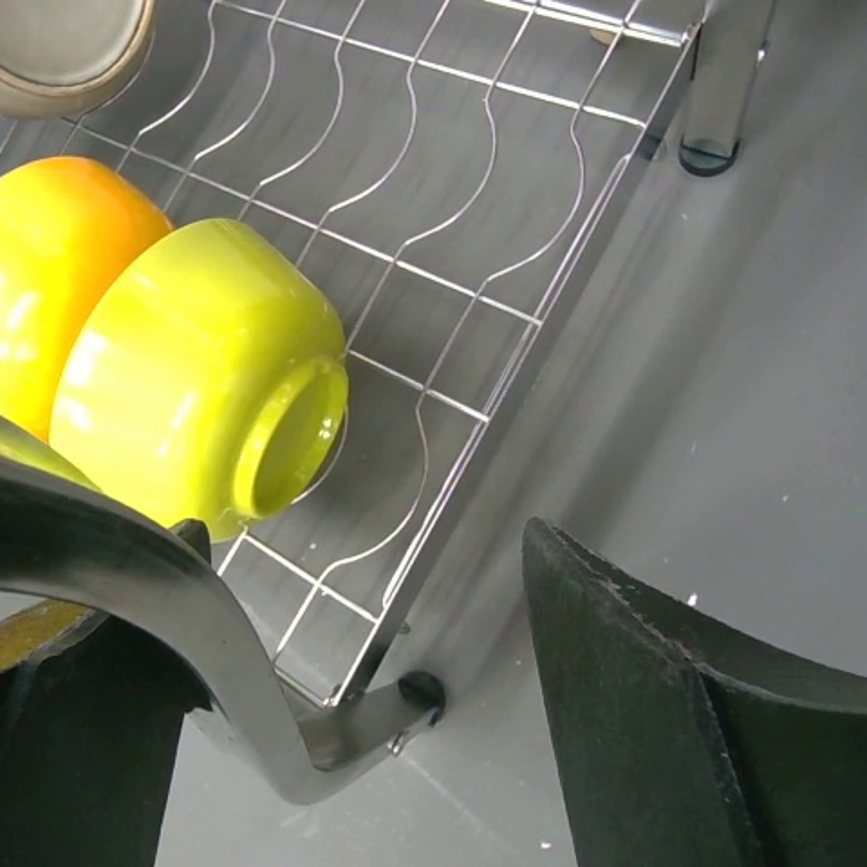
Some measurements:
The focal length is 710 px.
<question>Would taping a card over the right half of the image leave the yellow-green bowl at (x=201, y=396) mostly uncovered?</question>
<answer>yes</answer>
<question>To drag the cream-white bowl at (x=9, y=58) toward the centre of the photo, which way should it be pulled, left or right?</question>
<answer>right</answer>
